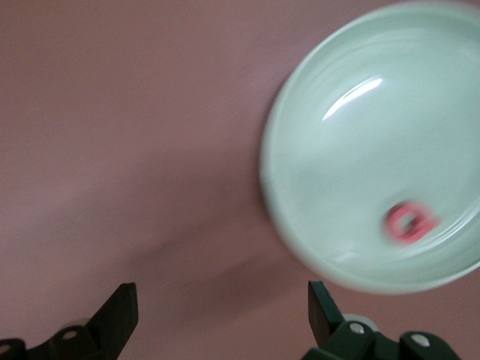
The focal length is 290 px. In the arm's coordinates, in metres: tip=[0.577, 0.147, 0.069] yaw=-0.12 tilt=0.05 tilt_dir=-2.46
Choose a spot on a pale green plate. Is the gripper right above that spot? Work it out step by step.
Pale green plate: pixel (361, 150)
Going straight down, the gripper lands at: (230, 242)
Gap right in the picture ≈ 0.100 m
Gap up in the picture ≈ 0.072 m
Picture right, in the arm's axes = (cos(yaw), sin(yaw)) = (cos(-0.12), sin(-0.12)) = (0.993, -0.120)
Picture up, in the arm's axes = (-sin(yaw), cos(yaw)) = (0.120, 0.993)
Move = gap right · picture right + gap up · picture up = 0.100 · (0.993, -0.120) + 0.072 · (0.120, 0.993) = (0.108, 0.059) m
New position = tip + move = (0.577, 0.147) + (0.108, 0.059) = (0.685, 0.206) m
Length of the move = √(0.108² + 0.059²) = 0.123 m
Lined up (within 0.02 m)? 0.123 ≥ 0.02, so no
